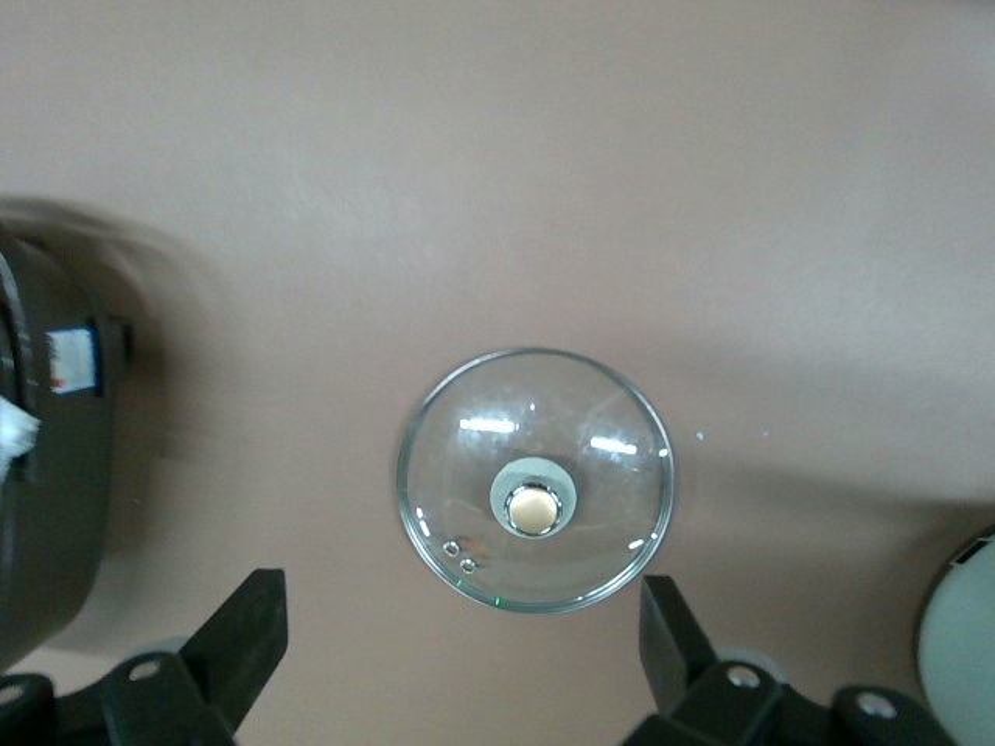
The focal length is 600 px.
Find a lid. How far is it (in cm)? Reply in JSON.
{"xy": [537, 465], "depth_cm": 49.3}
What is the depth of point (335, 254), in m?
0.51
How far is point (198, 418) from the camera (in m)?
0.54
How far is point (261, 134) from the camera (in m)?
0.50
